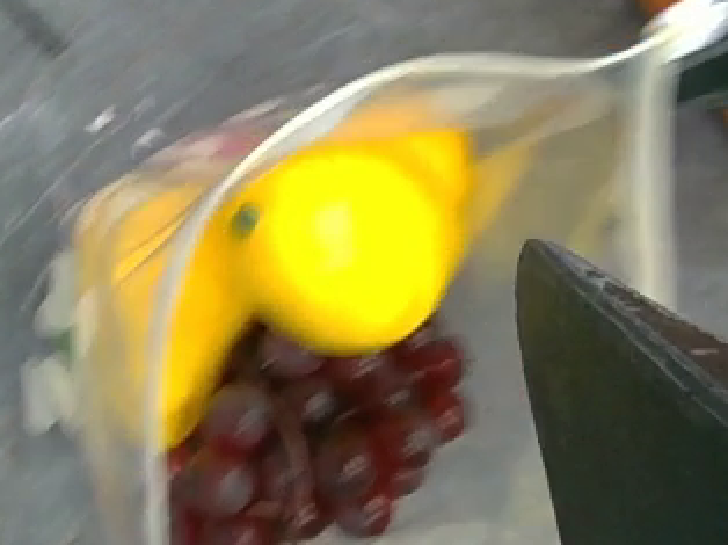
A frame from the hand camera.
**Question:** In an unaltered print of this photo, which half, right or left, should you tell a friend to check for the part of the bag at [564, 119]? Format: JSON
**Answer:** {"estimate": "right"}

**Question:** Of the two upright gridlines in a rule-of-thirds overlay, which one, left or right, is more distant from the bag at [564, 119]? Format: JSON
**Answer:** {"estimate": "left"}

